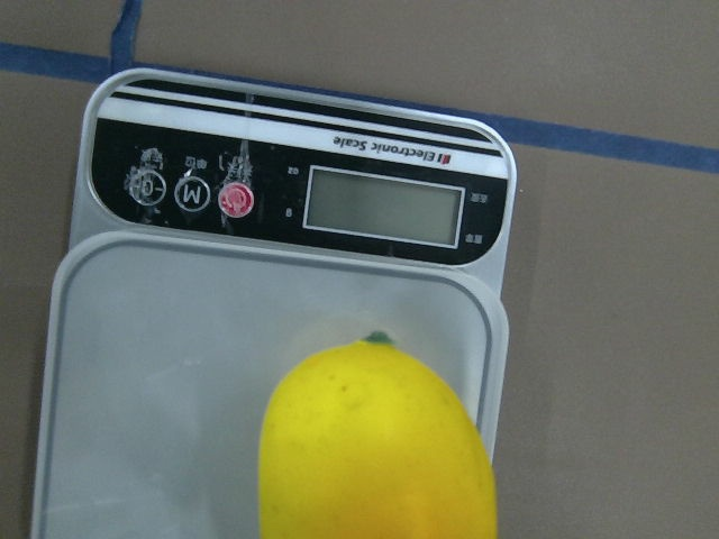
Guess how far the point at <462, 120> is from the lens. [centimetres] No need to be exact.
Roughly 18 centimetres from the viewpoint.

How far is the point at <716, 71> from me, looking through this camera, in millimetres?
205 millimetres from the camera.

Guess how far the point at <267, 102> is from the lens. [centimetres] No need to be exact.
17 centimetres.

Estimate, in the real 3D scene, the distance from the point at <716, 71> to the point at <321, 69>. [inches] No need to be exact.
Approximately 6 inches.

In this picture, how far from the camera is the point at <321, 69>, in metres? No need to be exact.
0.19 metres from the camera.

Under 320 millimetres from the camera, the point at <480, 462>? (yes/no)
yes

